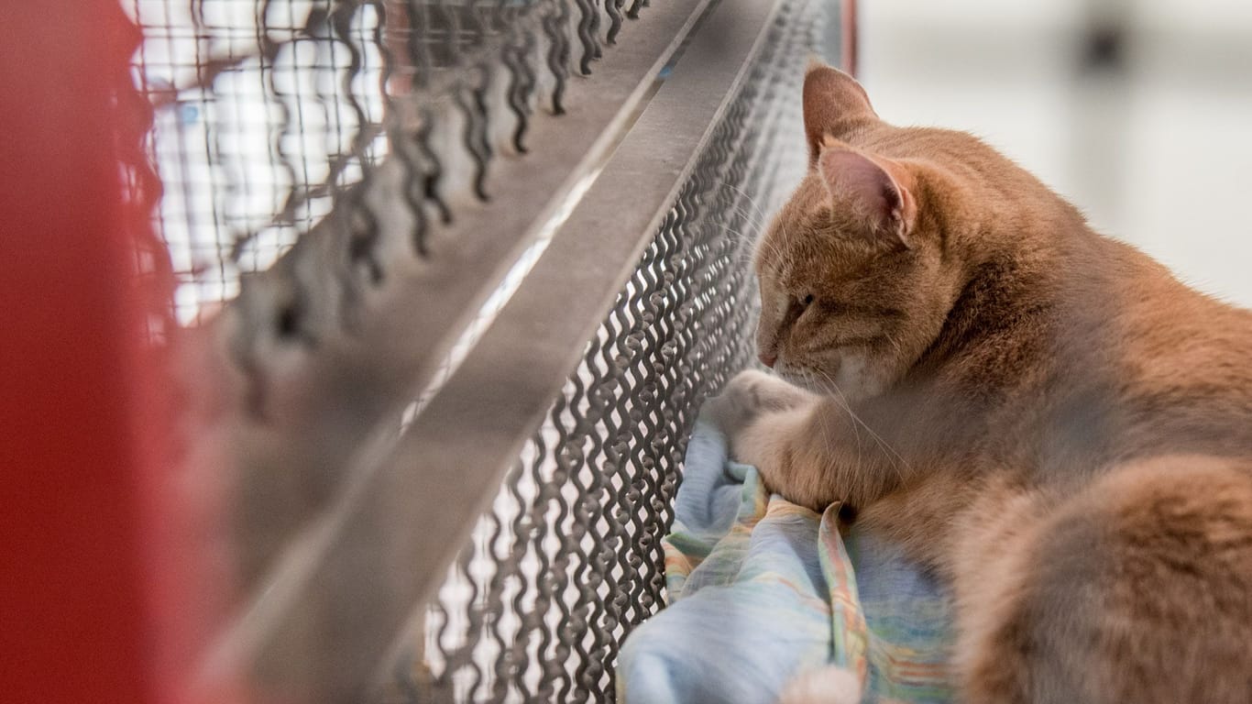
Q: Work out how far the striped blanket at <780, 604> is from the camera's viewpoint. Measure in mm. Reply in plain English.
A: Approximately 497 millimeters.
